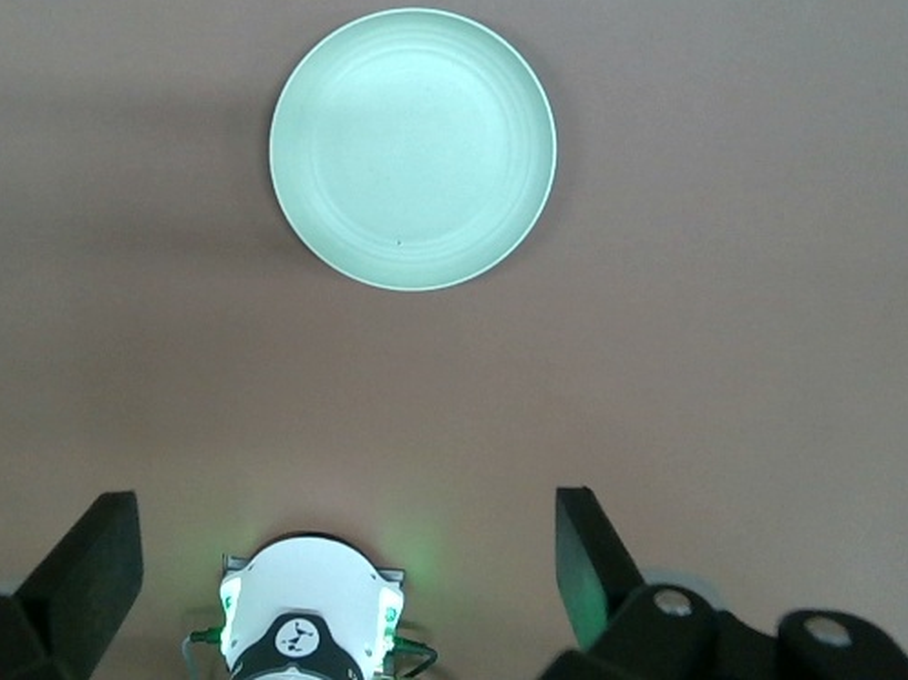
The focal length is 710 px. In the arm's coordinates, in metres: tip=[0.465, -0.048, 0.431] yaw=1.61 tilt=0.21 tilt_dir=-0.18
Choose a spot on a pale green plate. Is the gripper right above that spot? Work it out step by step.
Pale green plate: pixel (412, 143)
Spot straight below the gripper: (399, 148)
Error right in the picture ≈ 0.011 m
Error up in the picture ≈ 0.005 m
Picture right, in the arm's axes = (cos(yaw), sin(yaw)) = (cos(1.61), sin(1.61)) = (-0.039, 0.999)
Picture up, in the arm's axes = (-sin(yaw), cos(yaw)) = (-0.999, -0.039)
Move = error right × picture right + error up × picture up = 0.011 × (-0.039, 0.999) + 0.005 × (-0.999, -0.039) = (-0.005, 0.011) m
Goal = tip + move = (0.465, -0.048) + (-0.005, 0.011) = (0.460, -0.037) m
Length of the move = √((-0.005)² + 0.011²) = 0.012 m
Lined up (within 0.02 m)? 0.012 < 0.02, so yes
